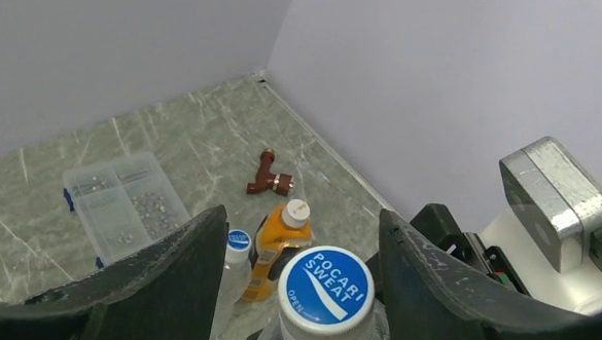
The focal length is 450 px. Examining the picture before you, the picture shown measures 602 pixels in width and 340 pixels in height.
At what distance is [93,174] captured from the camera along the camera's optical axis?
668mm

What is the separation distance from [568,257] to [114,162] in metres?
0.653

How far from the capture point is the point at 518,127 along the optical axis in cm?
70.8

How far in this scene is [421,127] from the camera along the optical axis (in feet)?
2.712

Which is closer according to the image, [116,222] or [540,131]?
[116,222]

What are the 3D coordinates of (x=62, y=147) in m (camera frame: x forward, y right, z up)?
(0.719, -0.378, 0.036)

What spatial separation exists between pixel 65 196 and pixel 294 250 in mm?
334

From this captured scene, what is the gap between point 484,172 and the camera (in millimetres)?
778

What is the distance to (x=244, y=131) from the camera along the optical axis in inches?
34.80

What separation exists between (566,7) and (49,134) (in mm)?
798

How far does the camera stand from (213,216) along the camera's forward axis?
13.4 centimetres

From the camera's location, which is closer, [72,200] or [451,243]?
[451,243]

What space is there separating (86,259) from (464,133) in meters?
0.632

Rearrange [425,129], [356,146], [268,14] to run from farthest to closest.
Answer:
[356,146]
[268,14]
[425,129]

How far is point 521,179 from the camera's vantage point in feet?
0.562

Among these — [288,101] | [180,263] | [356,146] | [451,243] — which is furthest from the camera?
[288,101]

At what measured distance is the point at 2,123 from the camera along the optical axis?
2.107 feet

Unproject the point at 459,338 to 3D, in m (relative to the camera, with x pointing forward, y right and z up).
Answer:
(0.061, 0.022, -0.023)

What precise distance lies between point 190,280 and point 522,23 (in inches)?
27.20

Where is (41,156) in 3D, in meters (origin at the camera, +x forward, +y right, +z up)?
(0.697, -0.398, 0.021)

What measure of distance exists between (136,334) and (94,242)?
0.586 m

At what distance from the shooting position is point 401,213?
93.7cm

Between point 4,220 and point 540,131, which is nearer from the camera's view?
point 4,220
